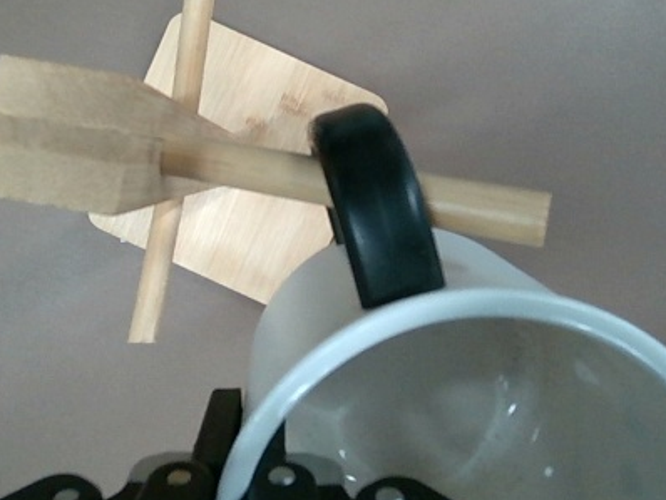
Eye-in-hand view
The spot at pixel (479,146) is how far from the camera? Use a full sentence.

The distance between the lens and the spot at pixel (479,146) is 0.452 metres.

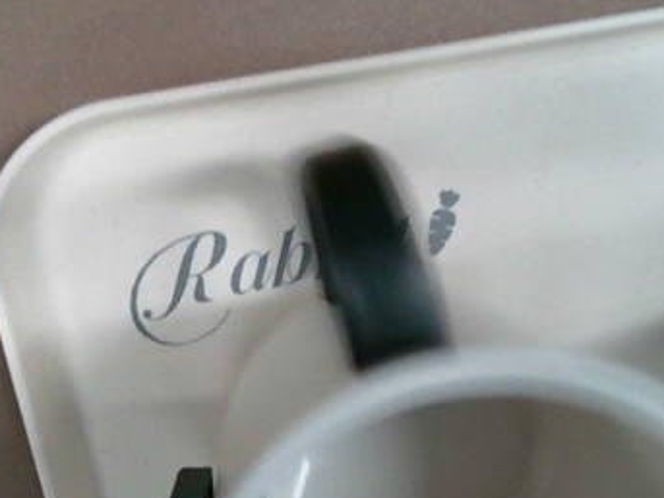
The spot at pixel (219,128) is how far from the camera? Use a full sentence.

The distance between the lens and the spot at pixel (219,128) is 0.174 metres.

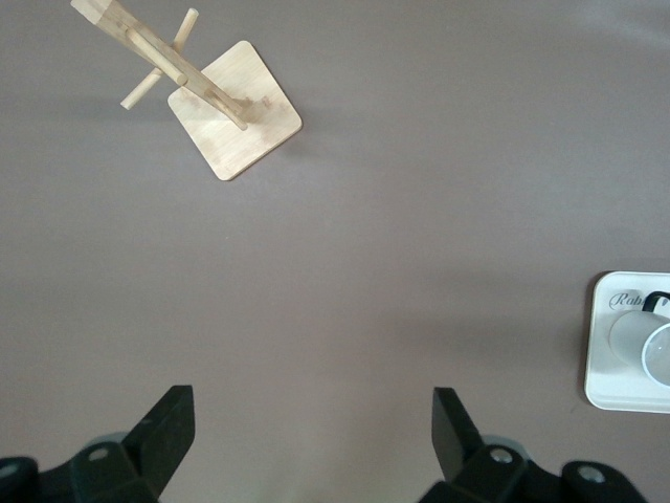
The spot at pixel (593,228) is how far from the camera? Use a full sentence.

The distance between the lens and the spot at pixel (593,228) is 0.619 metres.

